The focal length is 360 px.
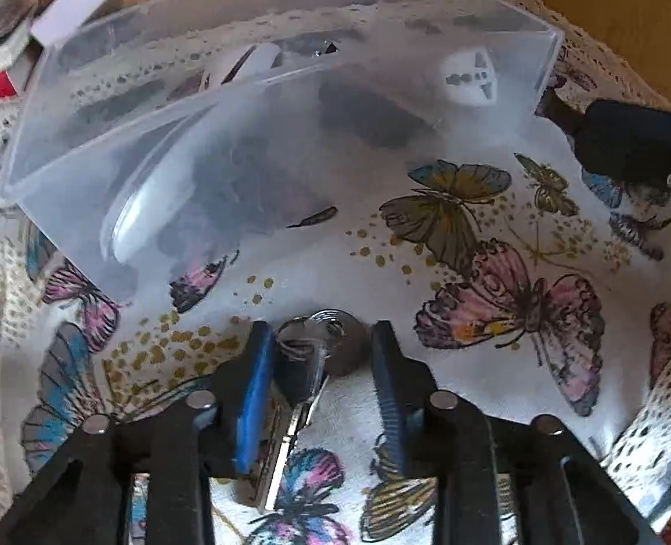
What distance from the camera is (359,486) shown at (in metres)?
0.100

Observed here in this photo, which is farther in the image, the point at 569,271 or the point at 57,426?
the point at 569,271

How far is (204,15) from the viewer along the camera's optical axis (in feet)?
0.627

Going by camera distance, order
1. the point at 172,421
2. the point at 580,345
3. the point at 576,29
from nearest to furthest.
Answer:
the point at 172,421 → the point at 580,345 → the point at 576,29

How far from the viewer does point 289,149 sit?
0.380 ft

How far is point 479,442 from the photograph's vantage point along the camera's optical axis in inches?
2.53

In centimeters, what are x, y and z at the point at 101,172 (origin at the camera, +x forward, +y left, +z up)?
(7.9, 6.3, 2.6)

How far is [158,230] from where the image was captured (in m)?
0.112

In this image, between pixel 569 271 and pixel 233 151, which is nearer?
pixel 233 151

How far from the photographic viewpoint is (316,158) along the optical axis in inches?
5.05

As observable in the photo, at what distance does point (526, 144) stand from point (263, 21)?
0.229m

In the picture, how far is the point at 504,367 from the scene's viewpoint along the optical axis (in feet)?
0.394

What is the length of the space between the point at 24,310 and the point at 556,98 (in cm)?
24.3

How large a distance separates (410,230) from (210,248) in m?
0.083

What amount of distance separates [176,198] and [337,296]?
0.067 m

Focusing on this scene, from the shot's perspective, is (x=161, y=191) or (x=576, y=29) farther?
(x=576, y=29)

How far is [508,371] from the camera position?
0.392ft

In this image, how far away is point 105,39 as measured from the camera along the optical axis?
0.510 feet

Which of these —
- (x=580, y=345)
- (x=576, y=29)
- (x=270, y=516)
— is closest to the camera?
(x=270, y=516)

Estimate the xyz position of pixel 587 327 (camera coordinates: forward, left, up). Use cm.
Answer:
(12.7, -11.1, -2.7)

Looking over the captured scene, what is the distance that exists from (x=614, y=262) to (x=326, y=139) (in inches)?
6.23

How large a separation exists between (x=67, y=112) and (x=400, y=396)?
10.27 inches

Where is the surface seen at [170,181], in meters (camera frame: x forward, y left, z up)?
(0.098, 0.050, 0.027)
